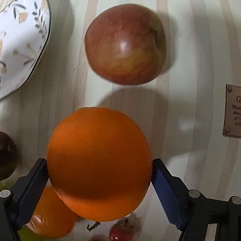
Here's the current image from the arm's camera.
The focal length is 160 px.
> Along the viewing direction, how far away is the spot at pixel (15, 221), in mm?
approx. 48 mm
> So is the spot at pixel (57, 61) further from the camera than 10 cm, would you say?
yes
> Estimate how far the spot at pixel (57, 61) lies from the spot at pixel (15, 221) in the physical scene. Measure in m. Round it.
approx. 0.17 m
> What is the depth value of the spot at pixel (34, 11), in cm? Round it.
approx. 16 cm
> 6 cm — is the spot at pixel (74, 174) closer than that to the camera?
no
